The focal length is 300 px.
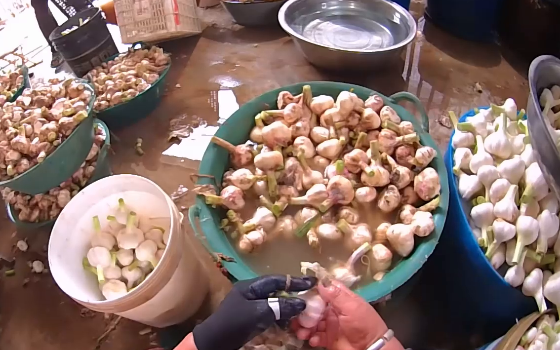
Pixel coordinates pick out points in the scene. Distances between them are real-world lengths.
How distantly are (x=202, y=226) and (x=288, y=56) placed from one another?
3.934 feet

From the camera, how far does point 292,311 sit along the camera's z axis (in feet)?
1.085

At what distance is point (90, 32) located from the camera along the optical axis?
1241 millimetres

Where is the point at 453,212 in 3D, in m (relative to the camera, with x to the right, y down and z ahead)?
(0.372, 0.081, 0.562)

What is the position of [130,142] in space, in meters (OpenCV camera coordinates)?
(-0.615, -0.132, 1.138)

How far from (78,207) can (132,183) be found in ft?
0.481

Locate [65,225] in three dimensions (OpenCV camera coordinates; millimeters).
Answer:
(-481, 126, 562)

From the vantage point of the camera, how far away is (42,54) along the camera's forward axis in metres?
1.940

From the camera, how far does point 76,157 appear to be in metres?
0.839

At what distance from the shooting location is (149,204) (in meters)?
0.746

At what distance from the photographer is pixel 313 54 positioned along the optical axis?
1316mm

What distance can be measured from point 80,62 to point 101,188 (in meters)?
1.133

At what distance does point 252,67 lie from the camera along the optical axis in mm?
1538

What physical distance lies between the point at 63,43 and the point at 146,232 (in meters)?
1.246

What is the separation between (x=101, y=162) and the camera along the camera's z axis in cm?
92.0

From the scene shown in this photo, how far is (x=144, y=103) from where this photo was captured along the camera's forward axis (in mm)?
1255
